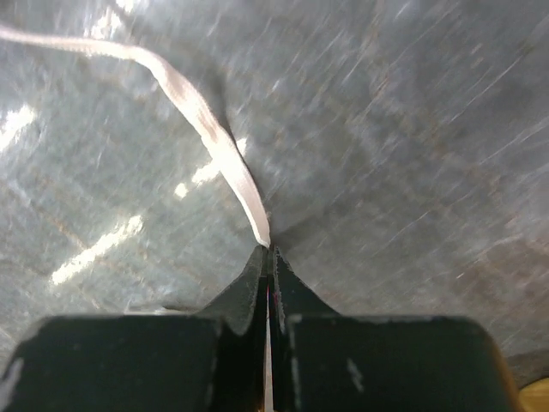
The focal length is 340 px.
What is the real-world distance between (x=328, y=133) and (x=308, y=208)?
0.032m

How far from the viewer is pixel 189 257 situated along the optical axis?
15.8cm

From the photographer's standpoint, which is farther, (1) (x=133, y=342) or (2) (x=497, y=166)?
(2) (x=497, y=166)

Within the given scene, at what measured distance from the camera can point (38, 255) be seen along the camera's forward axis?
166mm

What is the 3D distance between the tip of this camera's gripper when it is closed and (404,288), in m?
0.066

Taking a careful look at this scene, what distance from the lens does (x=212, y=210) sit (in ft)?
0.472

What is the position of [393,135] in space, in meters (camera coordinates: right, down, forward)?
(0.044, -0.026, 0.122)

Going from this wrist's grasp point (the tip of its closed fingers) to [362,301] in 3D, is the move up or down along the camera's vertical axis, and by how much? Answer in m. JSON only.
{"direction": "down", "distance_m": 0.025}

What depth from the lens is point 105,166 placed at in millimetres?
138

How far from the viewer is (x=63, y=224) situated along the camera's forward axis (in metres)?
0.155

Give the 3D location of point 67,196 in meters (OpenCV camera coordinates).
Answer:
(-0.091, -0.005, 0.147)

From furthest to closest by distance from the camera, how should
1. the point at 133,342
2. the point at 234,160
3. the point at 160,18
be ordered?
the point at 234,160 → the point at 160,18 → the point at 133,342

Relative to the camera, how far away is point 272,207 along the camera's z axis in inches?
5.54

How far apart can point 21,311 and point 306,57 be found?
20.3 centimetres

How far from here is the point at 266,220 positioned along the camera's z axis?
0.144 metres

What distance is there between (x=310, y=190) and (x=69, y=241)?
118 millimetres

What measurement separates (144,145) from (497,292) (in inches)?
6.60

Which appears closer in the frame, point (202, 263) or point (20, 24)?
point (20, 24)

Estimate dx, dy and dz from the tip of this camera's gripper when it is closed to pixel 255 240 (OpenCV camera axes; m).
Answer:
(-0.006, -0.006, 0.001)

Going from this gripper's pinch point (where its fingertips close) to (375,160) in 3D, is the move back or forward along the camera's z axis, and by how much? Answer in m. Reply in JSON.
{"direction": "back", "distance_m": 0.022}

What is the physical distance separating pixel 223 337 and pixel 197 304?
0.471 ft

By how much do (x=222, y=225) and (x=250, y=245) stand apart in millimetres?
16

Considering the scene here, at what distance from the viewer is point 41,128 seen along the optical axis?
0.132m

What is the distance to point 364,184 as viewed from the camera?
0.132 meters

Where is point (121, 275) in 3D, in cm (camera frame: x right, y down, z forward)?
(-7.6, 3.4, 16.7)

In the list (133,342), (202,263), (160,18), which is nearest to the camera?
(133,342)
